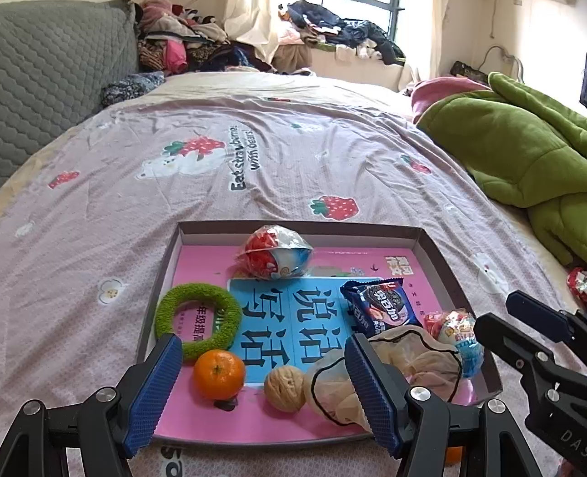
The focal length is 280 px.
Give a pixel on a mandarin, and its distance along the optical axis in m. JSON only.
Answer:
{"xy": [219, 374], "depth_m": 0.171}

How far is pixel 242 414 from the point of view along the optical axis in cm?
17.5

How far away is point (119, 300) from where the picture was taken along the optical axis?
232 millimetres

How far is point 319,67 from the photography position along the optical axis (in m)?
2.345

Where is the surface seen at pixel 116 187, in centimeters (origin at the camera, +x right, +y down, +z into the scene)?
(-27.7, -8.7, 37.7)

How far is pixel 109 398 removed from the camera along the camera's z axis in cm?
6.0

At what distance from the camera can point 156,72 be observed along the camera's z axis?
1.137 m

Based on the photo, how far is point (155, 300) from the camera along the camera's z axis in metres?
0.219

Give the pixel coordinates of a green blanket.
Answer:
[544,166]

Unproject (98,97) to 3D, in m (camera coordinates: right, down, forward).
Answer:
(-0.786, -0.618, 0.859)

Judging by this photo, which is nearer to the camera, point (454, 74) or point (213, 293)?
point (213, 293)

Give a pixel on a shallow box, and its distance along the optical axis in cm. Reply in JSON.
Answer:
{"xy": [444, 266], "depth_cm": 29.2}

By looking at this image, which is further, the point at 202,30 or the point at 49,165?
the point at 202,30

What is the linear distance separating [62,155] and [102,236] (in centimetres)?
37.1

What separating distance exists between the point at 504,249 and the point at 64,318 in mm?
615

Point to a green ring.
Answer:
(198, 318)

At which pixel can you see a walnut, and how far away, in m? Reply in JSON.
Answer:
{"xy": [283, 389], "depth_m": 0.171}

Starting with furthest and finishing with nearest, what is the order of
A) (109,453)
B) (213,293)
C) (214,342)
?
1. (213,293)
2. (214,342)
3. (109,453)

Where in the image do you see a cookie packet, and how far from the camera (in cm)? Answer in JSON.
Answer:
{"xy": [380, 309], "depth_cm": 23.5}

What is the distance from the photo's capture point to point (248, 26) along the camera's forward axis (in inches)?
68.92

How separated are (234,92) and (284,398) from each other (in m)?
1.026

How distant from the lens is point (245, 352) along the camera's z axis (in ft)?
0.713

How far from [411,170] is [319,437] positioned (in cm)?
48.7
